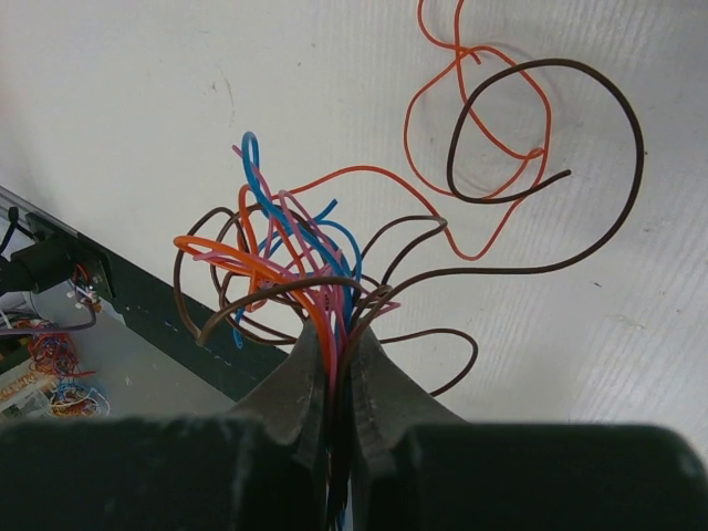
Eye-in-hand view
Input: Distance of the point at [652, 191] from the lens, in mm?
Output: 217 millimetres
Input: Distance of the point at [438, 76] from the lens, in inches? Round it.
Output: 10 inches
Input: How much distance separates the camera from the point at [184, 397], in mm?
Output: 661 millimetres
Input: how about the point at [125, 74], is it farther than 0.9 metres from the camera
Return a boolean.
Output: false
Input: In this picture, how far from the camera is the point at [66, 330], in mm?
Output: 826 millimetres
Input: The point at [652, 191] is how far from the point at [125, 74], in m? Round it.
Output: 0.40 metres
